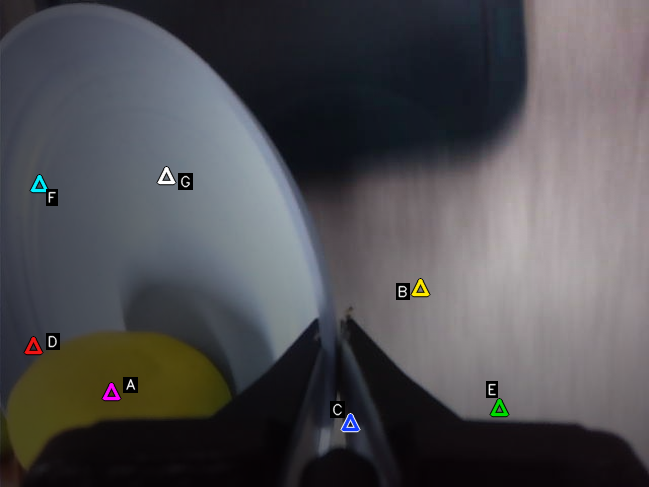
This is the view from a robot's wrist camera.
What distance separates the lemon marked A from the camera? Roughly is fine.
roughly 15 centimetres
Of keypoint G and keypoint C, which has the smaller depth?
keypoint C
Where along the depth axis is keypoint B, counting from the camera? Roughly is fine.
roughly 20 centimetres
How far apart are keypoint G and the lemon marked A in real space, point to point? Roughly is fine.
roughly 8 centimetres
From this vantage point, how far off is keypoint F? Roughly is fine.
roughly 20 centimetres
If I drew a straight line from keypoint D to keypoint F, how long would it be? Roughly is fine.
roughly 8 centimetres
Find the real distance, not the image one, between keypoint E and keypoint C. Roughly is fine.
roughly 11 centimetres
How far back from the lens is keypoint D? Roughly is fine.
roughly 22 centimetres
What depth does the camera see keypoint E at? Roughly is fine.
roughly 20 centimetres
